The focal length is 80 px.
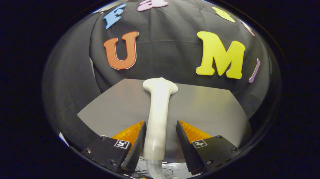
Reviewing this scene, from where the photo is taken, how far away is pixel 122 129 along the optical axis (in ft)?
0.41

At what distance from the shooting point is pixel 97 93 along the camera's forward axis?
55.5 cm

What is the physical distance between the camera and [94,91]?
1.715 feet

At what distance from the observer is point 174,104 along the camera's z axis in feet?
0.64

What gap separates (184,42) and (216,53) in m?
0.19

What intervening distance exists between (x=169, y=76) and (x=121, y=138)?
44.7cm

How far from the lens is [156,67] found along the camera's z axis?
18.05 inches

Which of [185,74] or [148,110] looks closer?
[148,110]

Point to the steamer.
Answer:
[159, 99]

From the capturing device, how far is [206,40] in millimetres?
295

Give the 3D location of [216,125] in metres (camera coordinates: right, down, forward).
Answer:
(0.117, 0.086, 0.127)

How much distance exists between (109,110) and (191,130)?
187mm

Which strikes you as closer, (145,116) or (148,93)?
(145,116)

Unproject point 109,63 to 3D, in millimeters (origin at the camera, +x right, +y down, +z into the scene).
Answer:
(-395, -229, 473)

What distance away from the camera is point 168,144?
10.5cm

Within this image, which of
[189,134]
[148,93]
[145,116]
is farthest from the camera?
[148,93]

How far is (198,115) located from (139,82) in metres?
0.25

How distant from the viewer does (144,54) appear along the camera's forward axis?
1.379 ft
